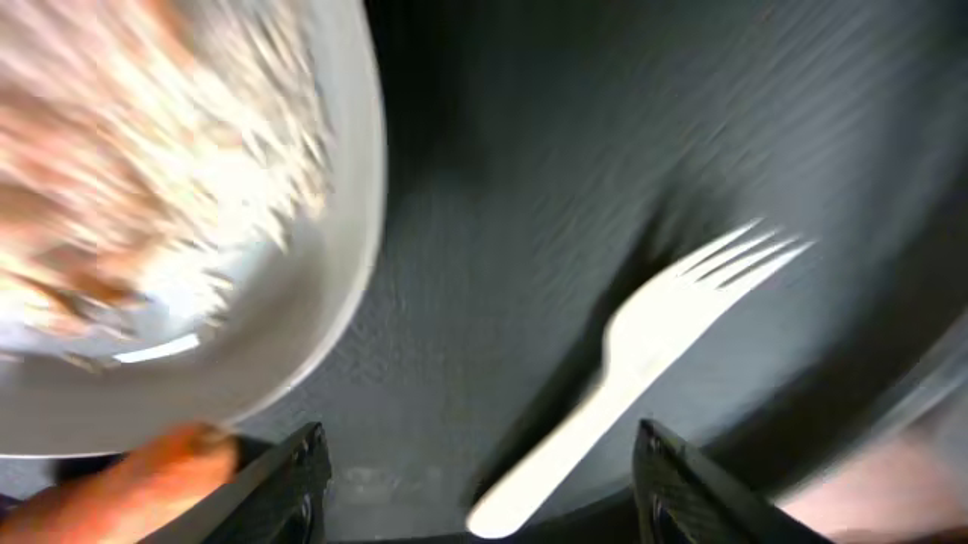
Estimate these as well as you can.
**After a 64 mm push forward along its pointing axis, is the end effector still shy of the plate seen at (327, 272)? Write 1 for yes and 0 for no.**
0

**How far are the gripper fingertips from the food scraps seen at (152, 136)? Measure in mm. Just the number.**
89

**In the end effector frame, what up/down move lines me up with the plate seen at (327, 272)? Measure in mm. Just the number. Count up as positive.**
21

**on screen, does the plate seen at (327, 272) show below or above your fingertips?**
above

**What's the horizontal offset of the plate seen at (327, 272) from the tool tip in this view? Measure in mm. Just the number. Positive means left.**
37

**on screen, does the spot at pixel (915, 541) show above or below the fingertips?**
below

